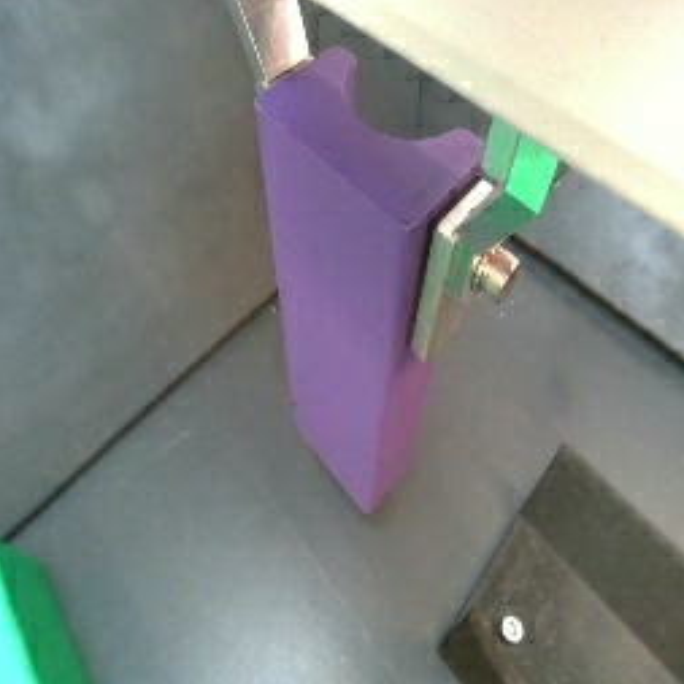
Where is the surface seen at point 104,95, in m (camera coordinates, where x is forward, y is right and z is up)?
(0.265, -0.152, 0.118)

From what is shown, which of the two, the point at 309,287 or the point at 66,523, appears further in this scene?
the point at 66,523

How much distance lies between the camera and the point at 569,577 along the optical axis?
0.235m

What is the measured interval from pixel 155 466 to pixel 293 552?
103 millimetres

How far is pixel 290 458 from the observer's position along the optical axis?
0.278 m

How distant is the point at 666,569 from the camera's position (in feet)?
0.702

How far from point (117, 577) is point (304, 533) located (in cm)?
11.2

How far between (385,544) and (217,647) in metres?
0.103

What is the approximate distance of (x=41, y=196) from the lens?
0.824 feet

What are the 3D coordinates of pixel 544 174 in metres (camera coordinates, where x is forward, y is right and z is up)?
(0.091, 0.044, 0.027)

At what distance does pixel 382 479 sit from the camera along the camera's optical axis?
222 mm

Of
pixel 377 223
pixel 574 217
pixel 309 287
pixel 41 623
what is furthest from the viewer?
pixel 574 217

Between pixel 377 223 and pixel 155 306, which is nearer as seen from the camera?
pixel 377 223

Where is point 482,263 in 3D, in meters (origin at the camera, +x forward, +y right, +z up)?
(0.112, 0.037, 0.015)

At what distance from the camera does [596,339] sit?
1.030 feet

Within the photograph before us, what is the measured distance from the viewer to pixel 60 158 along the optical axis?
255 mm

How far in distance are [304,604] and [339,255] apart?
0.541 feet

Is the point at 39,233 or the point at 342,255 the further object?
the point at 39,233

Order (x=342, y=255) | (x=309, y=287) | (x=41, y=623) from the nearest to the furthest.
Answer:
(x=342, y=255)
(x=309, y=287)
(x=41, y=623)

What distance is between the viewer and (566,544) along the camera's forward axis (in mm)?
238

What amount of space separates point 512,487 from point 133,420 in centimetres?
25.1

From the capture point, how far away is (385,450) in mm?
198

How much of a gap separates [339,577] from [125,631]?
4.82 inches
